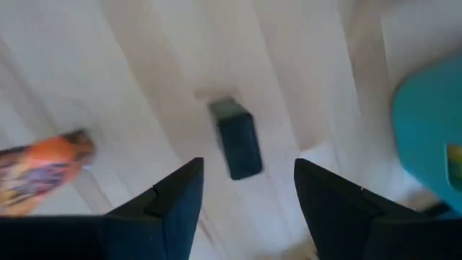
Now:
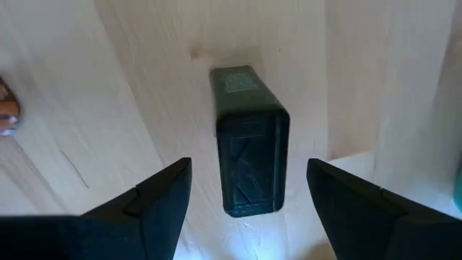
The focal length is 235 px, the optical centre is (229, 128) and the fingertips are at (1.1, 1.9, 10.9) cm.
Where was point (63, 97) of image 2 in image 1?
[121, 140]
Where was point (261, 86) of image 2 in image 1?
[238, 105]
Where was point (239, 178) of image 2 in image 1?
[233, 157]
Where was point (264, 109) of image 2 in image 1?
[239, 115]
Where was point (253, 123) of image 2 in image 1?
[235, 123]
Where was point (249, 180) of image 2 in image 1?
[239, 158]
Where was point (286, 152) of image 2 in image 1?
[256, 137]
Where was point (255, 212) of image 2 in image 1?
[247, 175]
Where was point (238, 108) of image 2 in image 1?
[226, 116]
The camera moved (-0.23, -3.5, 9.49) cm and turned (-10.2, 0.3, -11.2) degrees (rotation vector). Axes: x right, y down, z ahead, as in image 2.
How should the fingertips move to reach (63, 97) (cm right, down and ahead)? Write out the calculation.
Same point in image 1: (121, 140)
Lens distortion: small
Without the rotation = (121, 140) rotated by (10.2, -0.3, 11.2) degrees = (122, 76)
Parallax in x = 122 - 63 = 59 px
Pixels from centre = 122 - 229 = -107 px
Depth = (focal length · move right - pixels from centre · move ahead) / parallax = (235 · (-0.23) - (-107) · 9.49) / 59 = (-54.05 - (-1015.43)) / 59 = 961.38 / 59 = 16.3 cm
Right of the camera ≈ -11.7 cm
Down from the camera ≈ -2.2 cm
Offset = (right, down, depth) - fingertips = (-11.7, -2.2, 16.3) - (1.1, 1.9, 10.9) = (-12.8, -4.1, 5.4) cm
Would closing now pinch that exact spot? no
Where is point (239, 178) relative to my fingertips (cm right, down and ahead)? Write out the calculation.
Same point in image 1: (233, 157)
Lens distortion: small
Without the rotation = (233, 157) rotated by (10.2, -0.3, 11.2) degrees = (230, 115)
Parallax in y = 115 - 178 = -63 px
Pixels from centre = 115 - 128 = -13 px
Depth = (focal length · move down - pixels from centre · move ahead) / parallax = (235 · (-3.5) - (-13) · 9.49) / (-63) = (-822.5 - (-123.37)) / (-63) = -699.13 / (-63) = 11.1 cm
Right of the camera = (x - centre x) · depth / focal length = (239 - 229) · 11.1 / 235 = 0.5 cm
Down from the camera = (y - centre y) · depth / focal length = (178 - 128) · 11.1 / 235 = 2.4 cm
Offset = (right, down, depth) - fingertips = (0.5, 2.4, 11.1) - (1.1, 1.9, 10.9) = (-0.6, 0.5, 0.2) cm
Would closing now pinch that exact spot? yes
